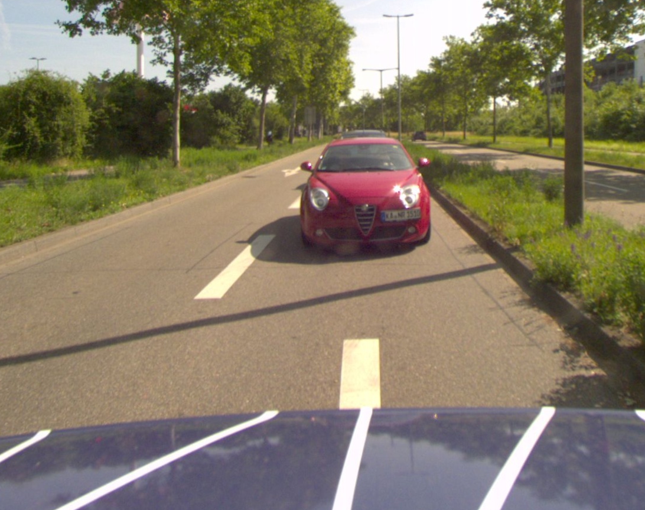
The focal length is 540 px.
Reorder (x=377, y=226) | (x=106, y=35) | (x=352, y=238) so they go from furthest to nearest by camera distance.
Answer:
1. (x=106, y=35)
2. (x=352, y=238)
3. (x=377, y=226)

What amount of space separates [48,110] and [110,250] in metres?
17.1

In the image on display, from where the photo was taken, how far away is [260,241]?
8561 mm

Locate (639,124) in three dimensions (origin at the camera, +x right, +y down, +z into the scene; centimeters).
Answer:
(2570, -1030, 4033)

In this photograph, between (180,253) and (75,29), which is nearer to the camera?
(180,253)

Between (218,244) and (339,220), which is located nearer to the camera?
(339,220)

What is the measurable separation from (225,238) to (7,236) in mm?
3163

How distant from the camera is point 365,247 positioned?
664 cm

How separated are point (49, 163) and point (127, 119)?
19.4 feet

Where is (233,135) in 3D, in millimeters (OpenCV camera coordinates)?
(-8689, -11840, 52976)

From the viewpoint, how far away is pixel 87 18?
16500 mm

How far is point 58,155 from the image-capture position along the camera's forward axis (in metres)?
23.5

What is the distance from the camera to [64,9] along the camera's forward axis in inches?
619

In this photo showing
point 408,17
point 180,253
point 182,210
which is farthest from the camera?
point 408,17

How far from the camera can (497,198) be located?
9.62 m

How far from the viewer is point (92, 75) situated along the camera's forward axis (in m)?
30.9

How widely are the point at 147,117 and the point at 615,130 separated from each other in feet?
128

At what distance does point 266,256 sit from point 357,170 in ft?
9.44

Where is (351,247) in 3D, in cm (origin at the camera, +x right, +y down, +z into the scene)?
(39, -12, 683)

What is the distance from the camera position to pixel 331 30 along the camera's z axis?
30.6 m

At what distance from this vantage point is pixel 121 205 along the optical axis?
11.5m

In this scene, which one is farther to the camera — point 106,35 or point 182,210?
point 106,35

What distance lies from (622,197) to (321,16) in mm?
22304
